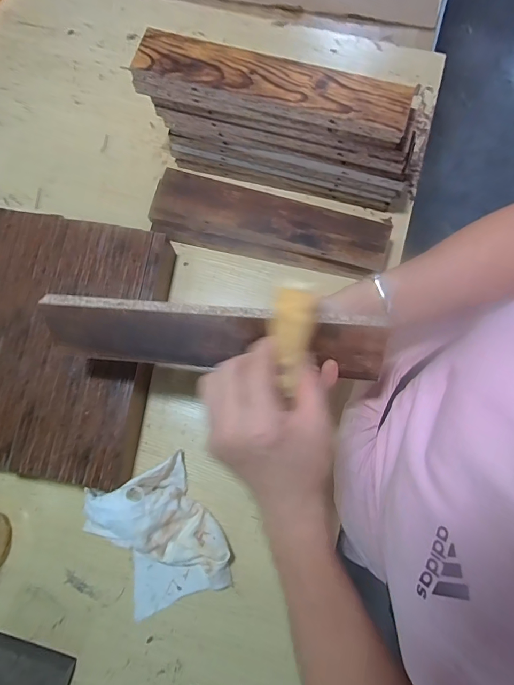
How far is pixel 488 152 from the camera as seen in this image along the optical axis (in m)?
1.550

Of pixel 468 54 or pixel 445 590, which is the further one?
pixel 468 54

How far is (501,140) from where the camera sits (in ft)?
5.114

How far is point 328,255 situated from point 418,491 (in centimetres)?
32.4

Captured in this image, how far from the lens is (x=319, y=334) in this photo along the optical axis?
0.338 meters

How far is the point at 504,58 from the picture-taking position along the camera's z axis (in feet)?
5.589

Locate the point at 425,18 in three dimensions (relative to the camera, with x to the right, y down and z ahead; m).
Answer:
(0.275, -0.531, 0.646)

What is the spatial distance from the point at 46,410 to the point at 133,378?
103 millimetres

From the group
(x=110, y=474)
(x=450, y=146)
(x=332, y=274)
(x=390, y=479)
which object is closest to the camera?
(x=390, y=479)

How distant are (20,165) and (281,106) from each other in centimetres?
41.2

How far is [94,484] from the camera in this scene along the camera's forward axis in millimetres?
443

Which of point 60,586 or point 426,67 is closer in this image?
point 60,586

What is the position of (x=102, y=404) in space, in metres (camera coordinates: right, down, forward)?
(-0.179, 0.071, 0.456)

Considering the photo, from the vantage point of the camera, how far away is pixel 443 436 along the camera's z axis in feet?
0.887

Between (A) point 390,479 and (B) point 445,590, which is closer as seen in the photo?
(B) point 445,590

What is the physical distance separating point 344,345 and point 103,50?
649mm

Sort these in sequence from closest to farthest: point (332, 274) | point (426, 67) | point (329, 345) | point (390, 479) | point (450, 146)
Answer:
1. point (390, 479)
2. point (329, 345)
3. point (332, 274)
4. point (426, 67)
5. point (450, 146)

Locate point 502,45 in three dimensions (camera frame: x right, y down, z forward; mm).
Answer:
(1070, -1296, 1721)

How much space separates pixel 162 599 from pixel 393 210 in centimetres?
58.0

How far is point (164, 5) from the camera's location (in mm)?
660

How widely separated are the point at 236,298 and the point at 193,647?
42.2 centimetres

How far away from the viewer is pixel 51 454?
44.3 centimetres

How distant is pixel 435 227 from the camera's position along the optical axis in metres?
1.500
